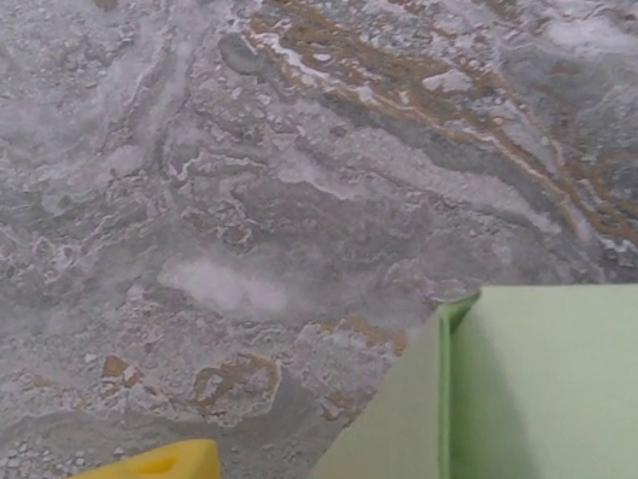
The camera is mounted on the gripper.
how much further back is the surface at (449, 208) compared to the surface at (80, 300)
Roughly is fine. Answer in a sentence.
The camera's distance to the surface at (449, 208) is greater than its distance to the surface at (80, 300) by 0.03 m.
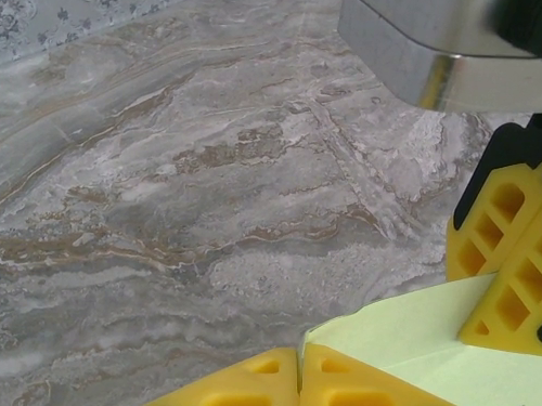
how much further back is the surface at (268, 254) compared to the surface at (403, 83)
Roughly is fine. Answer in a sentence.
The camera's distance to the surface at (268, 254) is greater than its distance to the surface at (403, 83) by 0.29 m.
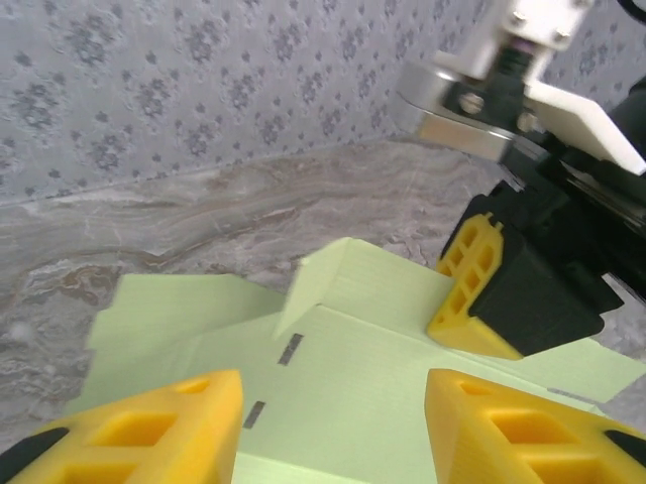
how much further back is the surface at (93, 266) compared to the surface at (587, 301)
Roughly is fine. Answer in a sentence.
The camera's distance to the surface at (93, 266) is greater than its distance to the surface at (587, 301) by 0.23 m.
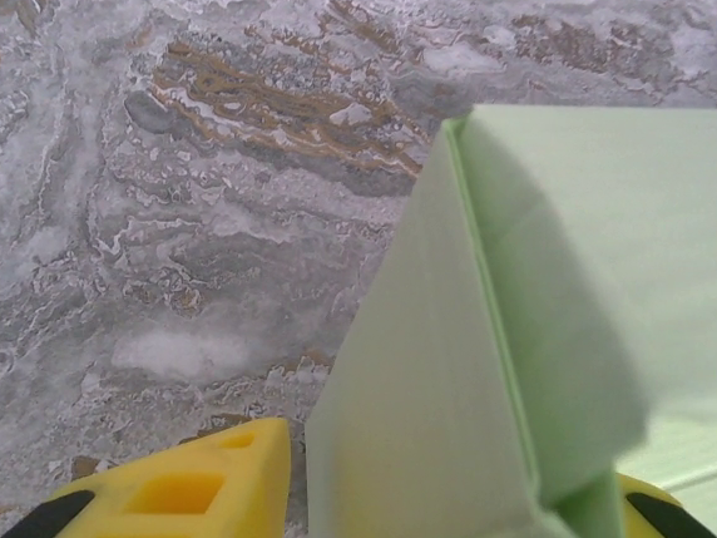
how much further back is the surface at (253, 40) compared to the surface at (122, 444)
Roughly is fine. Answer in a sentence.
The camera's distance to the surface at (253, 40) is greater than its distance to the surface at (122, 444) by 0.05 m.
